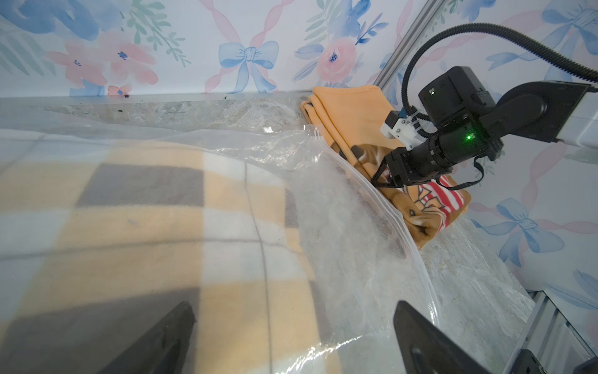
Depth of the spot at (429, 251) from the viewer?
Approx. 47.4 centimetres

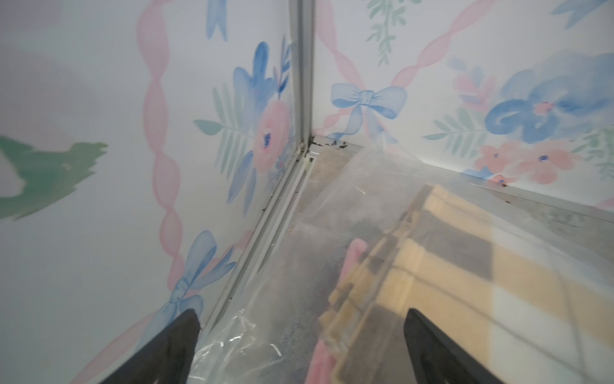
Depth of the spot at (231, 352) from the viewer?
Approx. 28.6 centimetres

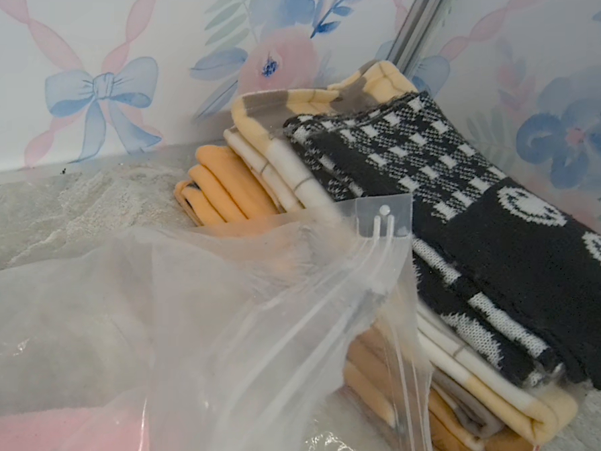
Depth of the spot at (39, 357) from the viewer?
Approx. 33.2 centimetres

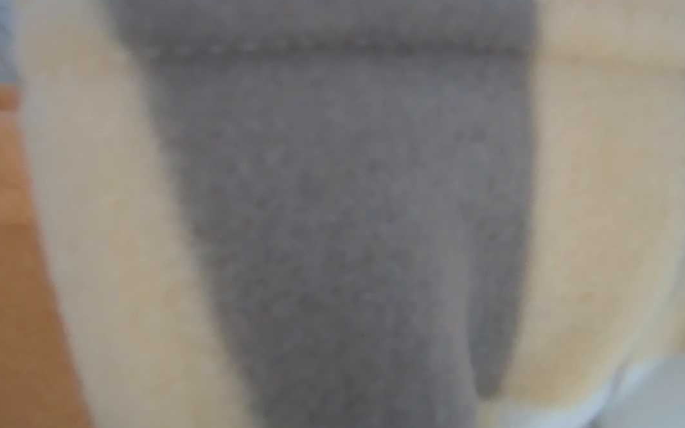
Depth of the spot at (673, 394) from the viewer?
Approx. 7.2 centimetres

